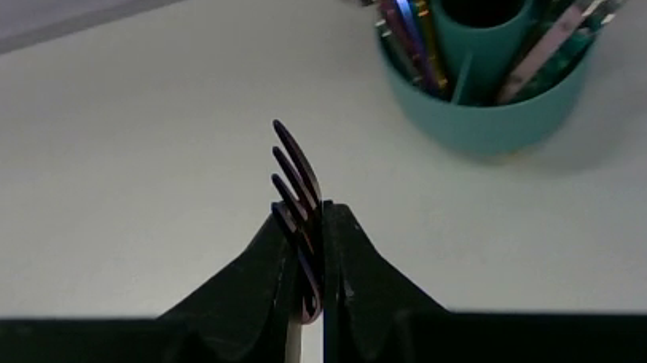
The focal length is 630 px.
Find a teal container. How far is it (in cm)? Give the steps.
Location: (482, 51)
Opposite edges: (437, 42), (528, 28)
Span in the image = sqrt((528 - 437)**2 + (42 - 28)**2) = 92 px
Real span ~ 5.9 cm
Distance = focal length * real span / span in the image = 630 * 5.9 / 92 = 40.4 cm
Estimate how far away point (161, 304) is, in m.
0.484
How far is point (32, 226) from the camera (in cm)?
54.8
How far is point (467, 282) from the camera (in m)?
0.435
